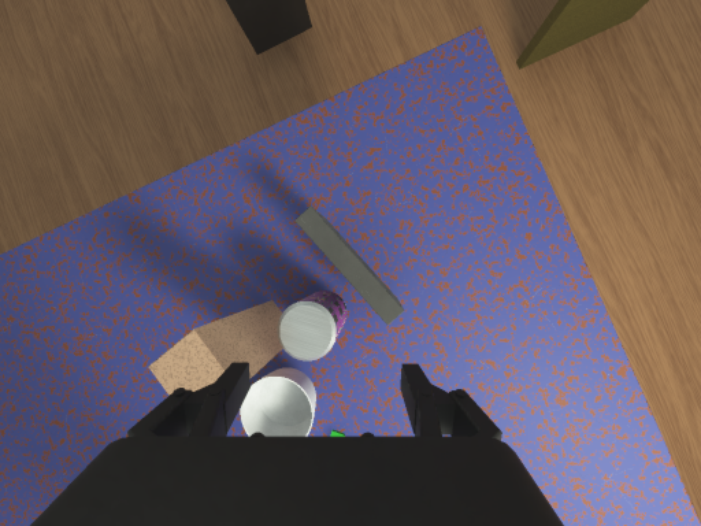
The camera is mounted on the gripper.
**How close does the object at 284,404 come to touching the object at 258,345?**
1.6 centimeters

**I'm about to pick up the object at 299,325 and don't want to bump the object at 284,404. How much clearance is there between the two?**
5.8 centimeters

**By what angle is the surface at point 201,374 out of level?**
0°

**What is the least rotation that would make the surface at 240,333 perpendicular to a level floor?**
0°

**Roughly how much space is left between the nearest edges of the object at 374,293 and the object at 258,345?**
11.8 centimeters

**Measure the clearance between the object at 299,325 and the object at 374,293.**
3.6 centimeters

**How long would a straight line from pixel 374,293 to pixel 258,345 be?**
14.1 centimeters

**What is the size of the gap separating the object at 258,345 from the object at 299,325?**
2.0 centimeters

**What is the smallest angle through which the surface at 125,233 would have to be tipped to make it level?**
0°

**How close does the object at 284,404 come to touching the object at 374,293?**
14.8 centimeters

